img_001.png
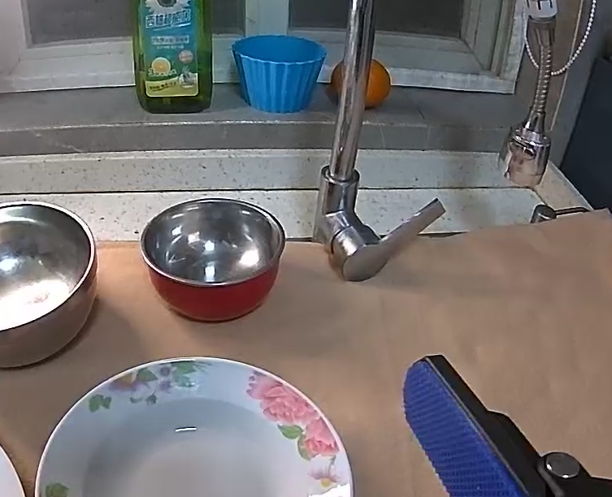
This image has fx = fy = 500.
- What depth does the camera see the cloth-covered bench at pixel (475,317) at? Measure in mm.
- 416 mm.
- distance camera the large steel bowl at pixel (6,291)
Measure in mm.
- 336 mm.
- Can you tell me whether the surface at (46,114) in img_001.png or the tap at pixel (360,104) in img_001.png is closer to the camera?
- The tap at pixel (360,104) in img_001.png.
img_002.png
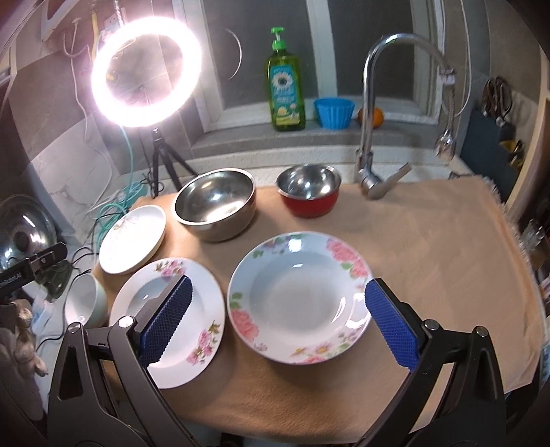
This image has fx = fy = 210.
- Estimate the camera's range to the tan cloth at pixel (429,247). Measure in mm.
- 277 mm.
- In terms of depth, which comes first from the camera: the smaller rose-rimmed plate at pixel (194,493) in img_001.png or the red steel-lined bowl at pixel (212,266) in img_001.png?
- The smaller rose-rimmed plate.
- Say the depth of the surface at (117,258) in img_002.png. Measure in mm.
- 349 mm.
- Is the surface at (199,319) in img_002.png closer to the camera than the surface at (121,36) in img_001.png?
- Yes.
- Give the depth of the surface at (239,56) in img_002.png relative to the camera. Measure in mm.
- 479 mm.
